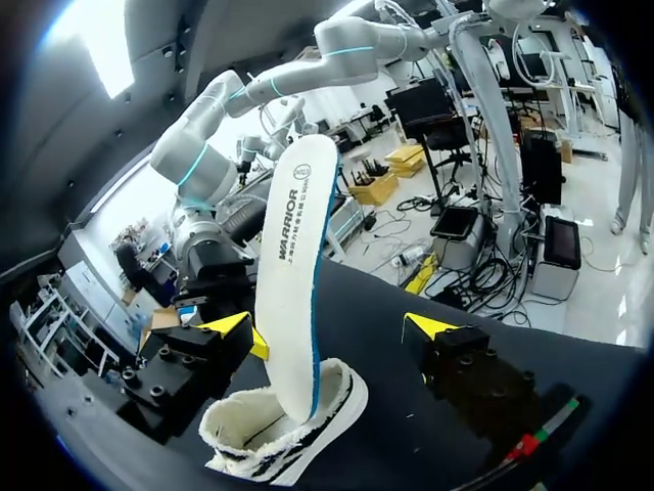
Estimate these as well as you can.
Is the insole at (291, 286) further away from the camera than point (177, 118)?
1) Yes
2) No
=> 2)
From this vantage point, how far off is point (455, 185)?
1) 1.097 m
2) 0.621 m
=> 1)
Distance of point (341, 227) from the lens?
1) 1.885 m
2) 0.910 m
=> 1)
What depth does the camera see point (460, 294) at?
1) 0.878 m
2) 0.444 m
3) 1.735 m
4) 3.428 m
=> 1)
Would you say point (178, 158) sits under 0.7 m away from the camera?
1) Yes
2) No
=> 1)
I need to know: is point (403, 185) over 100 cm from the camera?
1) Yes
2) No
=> 1)
